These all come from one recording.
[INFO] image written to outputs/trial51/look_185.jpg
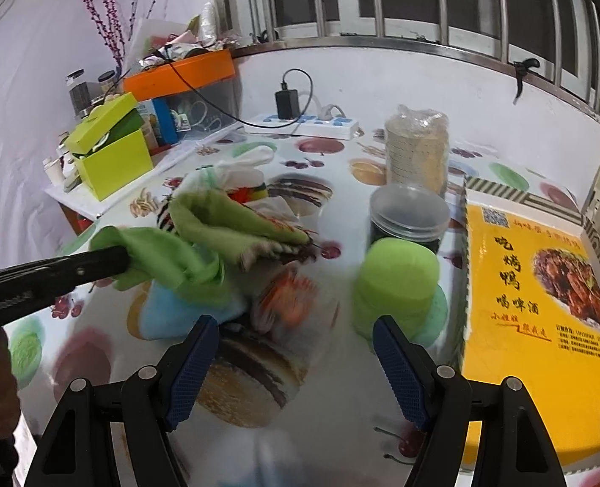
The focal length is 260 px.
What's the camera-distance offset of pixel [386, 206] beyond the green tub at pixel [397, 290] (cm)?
It's 6.3 cm farther away.
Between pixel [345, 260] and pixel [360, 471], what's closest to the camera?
That would be pixel [360, 471].
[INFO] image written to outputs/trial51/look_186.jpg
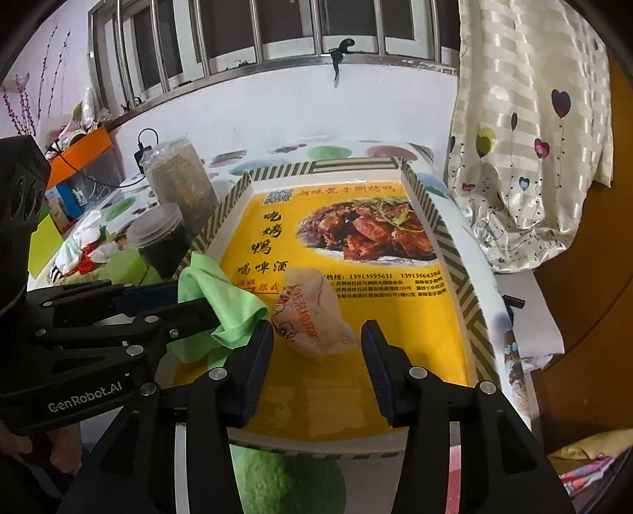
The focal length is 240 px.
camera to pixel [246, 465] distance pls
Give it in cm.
It's about 10.8 cm away.
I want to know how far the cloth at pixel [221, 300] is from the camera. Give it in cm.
I'd say 12.1 cm.
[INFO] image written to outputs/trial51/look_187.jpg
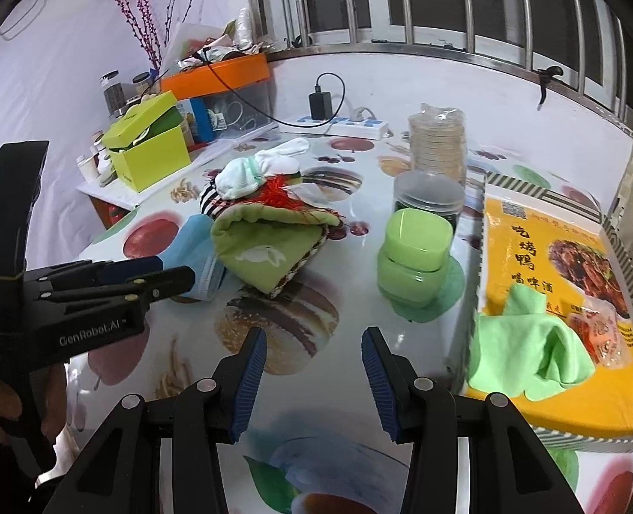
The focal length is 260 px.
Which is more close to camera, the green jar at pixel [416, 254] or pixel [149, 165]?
Going with the green jar at pixel [416, 254].
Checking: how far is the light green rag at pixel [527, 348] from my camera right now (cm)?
About 11.3 cm.
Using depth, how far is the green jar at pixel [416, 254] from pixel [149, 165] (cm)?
I get 53.8 cm.
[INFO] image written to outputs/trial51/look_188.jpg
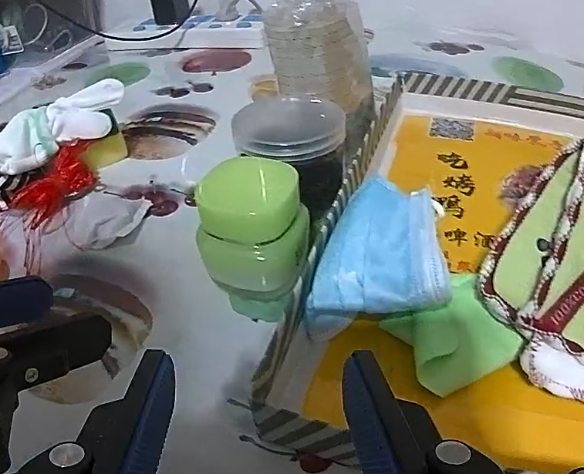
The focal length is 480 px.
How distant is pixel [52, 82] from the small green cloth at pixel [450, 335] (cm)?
Somewhere around 57.8 cm.
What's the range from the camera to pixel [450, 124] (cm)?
Depth: 38.3 cm.
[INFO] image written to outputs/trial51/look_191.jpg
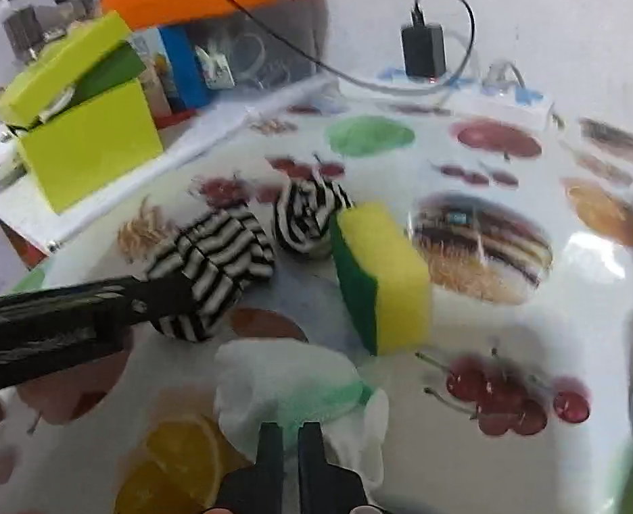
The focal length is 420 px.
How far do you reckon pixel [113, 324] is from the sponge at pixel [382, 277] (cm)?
I get 10.0 cm.
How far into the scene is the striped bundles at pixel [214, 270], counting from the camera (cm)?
Close to 21.0 cm.
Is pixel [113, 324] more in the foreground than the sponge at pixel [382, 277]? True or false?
true
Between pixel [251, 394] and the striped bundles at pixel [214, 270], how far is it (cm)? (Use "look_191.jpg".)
~9.0 cm
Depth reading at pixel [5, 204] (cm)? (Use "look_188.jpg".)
33.5 cm or so.
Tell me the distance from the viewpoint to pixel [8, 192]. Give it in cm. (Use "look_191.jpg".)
50.9 cm from the camera.
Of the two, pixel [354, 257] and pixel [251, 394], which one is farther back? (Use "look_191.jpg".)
Pixel [354, 257] is further.
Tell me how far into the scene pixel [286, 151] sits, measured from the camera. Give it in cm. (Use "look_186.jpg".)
It's roughly 48.7 cm from the lens.
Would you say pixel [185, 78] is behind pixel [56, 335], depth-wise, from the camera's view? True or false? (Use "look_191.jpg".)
true
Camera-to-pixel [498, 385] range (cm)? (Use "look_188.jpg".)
It's 19.4 cm away.
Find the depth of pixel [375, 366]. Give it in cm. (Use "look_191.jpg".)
18.5 cm, roughly.
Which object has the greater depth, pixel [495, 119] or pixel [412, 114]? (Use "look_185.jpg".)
That would be pixel [495, 119].
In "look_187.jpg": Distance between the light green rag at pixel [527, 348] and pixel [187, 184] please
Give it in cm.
Close to 47.9 cm.
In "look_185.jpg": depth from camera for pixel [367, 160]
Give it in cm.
40.5 cm or so.
